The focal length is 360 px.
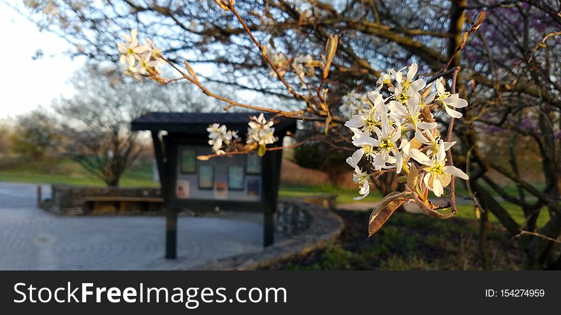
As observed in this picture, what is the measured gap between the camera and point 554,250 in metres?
2.89

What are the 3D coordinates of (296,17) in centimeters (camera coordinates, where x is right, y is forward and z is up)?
(10, 219, 86)

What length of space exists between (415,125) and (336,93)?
2.96 m

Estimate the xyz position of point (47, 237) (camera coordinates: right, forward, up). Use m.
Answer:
(-4.65, 7.09, -1.59)

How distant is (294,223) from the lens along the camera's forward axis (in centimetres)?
768

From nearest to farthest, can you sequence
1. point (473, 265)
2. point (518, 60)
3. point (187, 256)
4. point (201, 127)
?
1. point (518, 60)
2. point (473, 265)
3. point (201, 127)
4. point (187, 256)

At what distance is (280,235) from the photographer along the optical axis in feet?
25.6

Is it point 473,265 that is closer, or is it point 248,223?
point 473,265

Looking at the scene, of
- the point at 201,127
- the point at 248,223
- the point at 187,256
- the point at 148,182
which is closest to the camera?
the point at 201,127

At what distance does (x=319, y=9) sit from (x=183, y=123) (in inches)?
102

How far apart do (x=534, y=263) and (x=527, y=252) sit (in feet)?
0.30

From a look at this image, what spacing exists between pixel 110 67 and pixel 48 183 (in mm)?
13979

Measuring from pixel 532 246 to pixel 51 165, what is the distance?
58.7 feet

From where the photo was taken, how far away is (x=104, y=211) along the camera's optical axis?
10.1 m

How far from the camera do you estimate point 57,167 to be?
1617 cm

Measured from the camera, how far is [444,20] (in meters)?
3.23

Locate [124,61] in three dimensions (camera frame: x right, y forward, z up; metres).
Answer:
(-0.53, 1.21, 0.33)

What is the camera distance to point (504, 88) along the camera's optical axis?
230 centimetres

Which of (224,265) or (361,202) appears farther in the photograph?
(361,202)

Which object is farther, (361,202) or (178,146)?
(361,202)

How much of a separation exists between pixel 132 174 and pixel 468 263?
63.3ft

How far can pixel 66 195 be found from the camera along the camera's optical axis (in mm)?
9555
